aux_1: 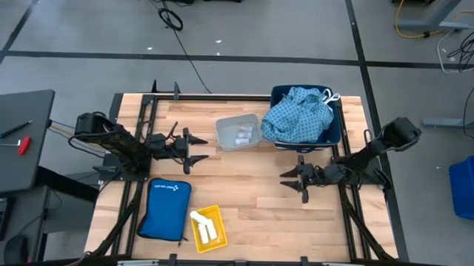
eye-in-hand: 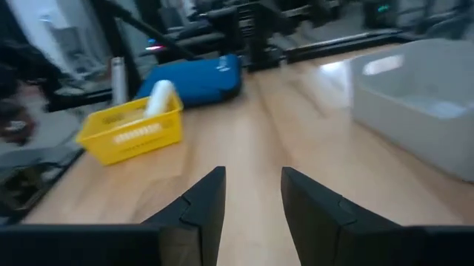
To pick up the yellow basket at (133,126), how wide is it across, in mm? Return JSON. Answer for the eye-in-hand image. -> {"result_mm": 145}
